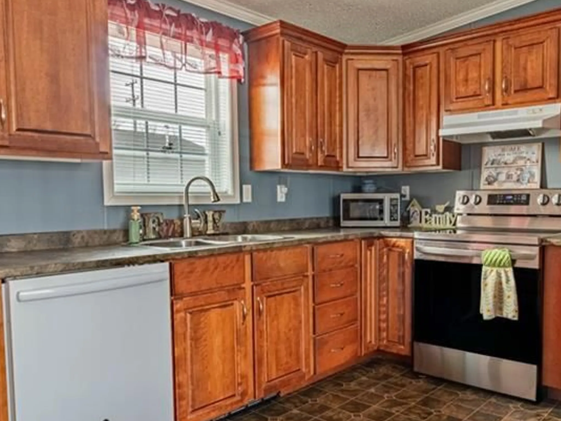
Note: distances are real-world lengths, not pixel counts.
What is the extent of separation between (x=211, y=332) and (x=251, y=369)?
0.35 m

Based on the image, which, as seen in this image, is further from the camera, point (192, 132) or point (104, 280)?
point (192, 132)

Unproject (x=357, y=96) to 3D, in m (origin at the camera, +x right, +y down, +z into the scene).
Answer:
(0.58, -0.83, 3.64)

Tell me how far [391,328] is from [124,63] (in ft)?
7.66

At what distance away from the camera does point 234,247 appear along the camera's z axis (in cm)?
252

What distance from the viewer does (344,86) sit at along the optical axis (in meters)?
3.63

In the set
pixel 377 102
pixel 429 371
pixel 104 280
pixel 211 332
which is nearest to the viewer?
pixel 104 280

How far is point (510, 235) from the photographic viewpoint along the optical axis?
2.75m

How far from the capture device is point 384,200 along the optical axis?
3735mm

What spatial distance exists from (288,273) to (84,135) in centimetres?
125

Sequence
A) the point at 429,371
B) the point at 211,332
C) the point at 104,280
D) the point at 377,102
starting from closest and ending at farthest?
the point at 104,280
the point at 211,332
the point at 429,371
the point at 377,102

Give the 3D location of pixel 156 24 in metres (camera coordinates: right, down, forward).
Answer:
(-0.68, -1.04, 2.92)

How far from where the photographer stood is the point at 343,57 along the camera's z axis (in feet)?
11.9

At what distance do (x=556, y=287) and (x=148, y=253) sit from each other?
2.12m

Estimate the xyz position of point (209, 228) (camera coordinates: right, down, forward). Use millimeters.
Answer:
(-432, 122, 3159)

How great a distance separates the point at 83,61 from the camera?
2333 millimetres

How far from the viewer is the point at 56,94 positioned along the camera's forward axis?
225cm

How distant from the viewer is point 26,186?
247cm

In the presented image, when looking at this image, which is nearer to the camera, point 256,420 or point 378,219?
point 256,420

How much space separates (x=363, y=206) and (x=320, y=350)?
4.14 feet

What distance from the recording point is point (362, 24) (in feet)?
12.6

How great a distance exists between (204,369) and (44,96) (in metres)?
1.41
